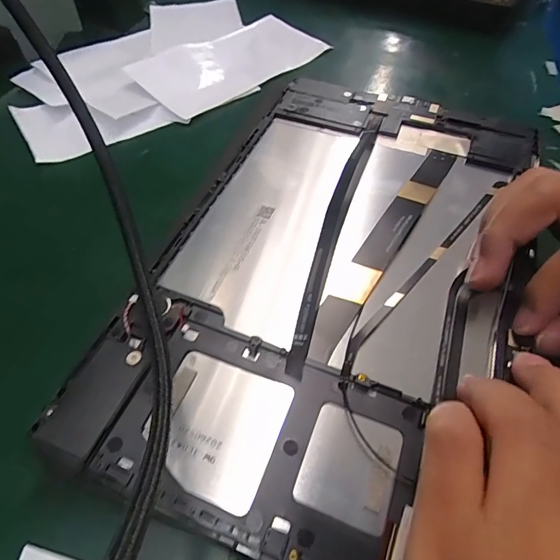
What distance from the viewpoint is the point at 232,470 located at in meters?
0.139

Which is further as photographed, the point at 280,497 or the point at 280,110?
the point at 280,110

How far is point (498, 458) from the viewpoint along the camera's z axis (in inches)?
4.10

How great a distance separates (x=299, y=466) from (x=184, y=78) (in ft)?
0.903

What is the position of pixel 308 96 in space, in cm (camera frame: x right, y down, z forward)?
(1.7, -11.1, 25.4)

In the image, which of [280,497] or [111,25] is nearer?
[280,497]

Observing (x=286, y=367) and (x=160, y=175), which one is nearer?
(x=286, y=367)

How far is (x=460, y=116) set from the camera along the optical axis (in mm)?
244

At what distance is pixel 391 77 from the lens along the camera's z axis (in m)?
0.322

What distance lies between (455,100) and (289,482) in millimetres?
285

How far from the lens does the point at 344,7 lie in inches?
15.90

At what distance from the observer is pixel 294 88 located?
26.0cm

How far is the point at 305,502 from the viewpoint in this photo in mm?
133

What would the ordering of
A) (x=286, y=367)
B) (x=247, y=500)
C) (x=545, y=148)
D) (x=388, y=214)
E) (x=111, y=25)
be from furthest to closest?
(x=111, y=25) → (x=545, y=148) → (x=388, y=214) → (x=286, y=367) → (x=247, y=500)

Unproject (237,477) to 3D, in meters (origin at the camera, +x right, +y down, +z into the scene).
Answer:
(-0.013, 0.060, 0.137)

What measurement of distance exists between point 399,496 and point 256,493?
0.043m

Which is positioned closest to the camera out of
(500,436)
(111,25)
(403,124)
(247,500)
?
(500,436)

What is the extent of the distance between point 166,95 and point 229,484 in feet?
0.832

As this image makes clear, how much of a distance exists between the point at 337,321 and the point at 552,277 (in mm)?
76

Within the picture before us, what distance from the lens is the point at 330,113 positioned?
0.799ft

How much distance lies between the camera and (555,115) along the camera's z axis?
0.289m

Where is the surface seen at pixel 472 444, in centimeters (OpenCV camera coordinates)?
(4.8, 4.0, 11.0)

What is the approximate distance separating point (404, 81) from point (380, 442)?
278 mm
